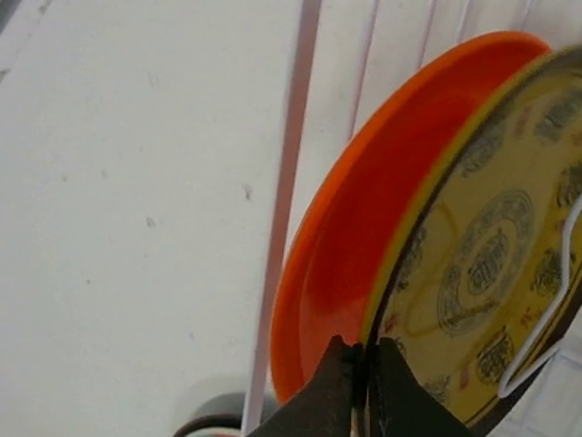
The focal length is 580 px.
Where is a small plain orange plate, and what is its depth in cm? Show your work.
Location: (357, 206)
Edge pixels: (272, 369), (489, 34)
Apparent size = sqrt((489 - 272)**2 + (369 - 34)**2) = 399 px
Real size ~ 10.6 cm
Depth = focal length * real size / apparent size = 580 * 10.6 / 399 = 15.4 cm
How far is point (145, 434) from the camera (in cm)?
47.1
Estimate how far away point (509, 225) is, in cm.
19.2
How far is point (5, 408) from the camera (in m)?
0.58
